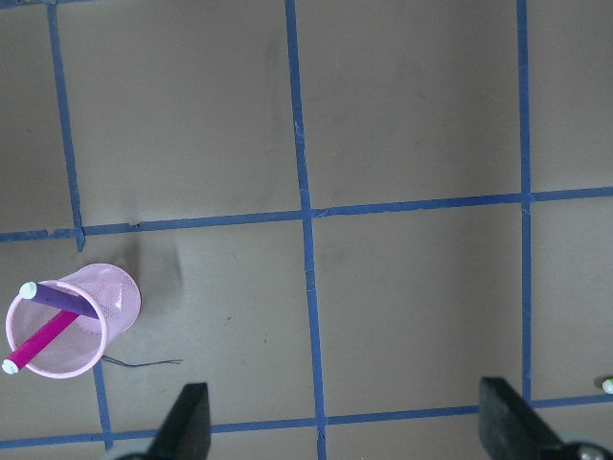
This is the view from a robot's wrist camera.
Measured from the camera, the surface at (480, 209) is forty-eight centimetres away.
The camera sees the surface at (31, 439) at a depth of fifty-one centimetres.
The range from the camera to the surface at (354, 29) is forty-six centimetres.
In this image, the depth of the surface at (414, 72) is roughly forty-six centimetres.
From the viewpoint of this photo, the surface at (427, 166) is forty-eight centimetres away.
